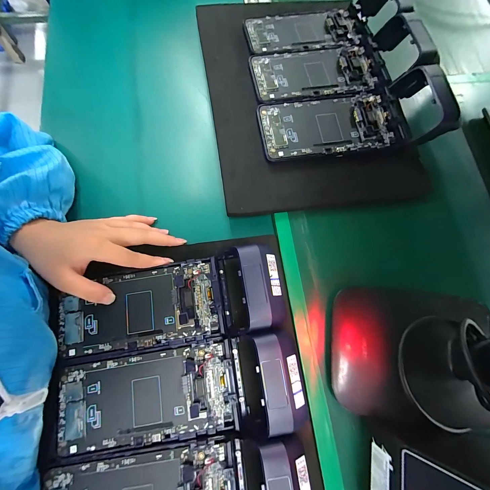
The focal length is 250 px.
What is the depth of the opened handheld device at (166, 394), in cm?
22.6
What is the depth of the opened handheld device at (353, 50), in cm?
31.6
